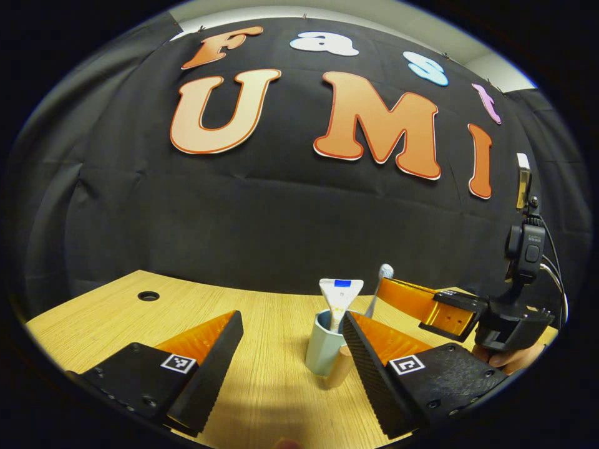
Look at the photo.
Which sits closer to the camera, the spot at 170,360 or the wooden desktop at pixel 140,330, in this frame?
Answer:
The spot at 170,360.
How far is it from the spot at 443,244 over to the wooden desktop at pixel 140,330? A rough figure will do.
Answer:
33 in.
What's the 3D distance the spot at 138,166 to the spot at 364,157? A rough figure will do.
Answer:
26 in.
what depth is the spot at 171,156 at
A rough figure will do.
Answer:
18 in.
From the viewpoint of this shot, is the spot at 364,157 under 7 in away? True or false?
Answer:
False.
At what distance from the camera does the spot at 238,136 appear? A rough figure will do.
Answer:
18 in.
